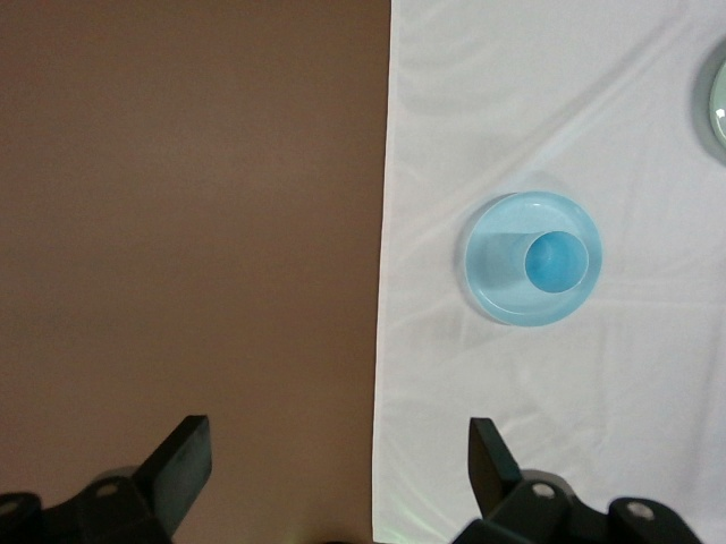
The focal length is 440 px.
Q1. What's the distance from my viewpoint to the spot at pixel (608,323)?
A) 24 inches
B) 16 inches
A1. A) 24 inches

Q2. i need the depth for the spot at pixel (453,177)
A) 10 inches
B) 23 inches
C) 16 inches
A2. B) 23 inches

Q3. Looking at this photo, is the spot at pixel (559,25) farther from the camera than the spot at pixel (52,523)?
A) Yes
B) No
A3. A) Yes

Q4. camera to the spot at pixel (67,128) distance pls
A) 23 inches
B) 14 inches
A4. A) 23 inches

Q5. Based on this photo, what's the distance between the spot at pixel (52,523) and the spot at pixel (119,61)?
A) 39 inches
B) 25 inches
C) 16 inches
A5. B) 25 inches

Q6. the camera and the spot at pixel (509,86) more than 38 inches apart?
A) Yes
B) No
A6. B) No

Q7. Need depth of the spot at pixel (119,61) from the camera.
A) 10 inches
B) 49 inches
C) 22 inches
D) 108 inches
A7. C) 22 inches

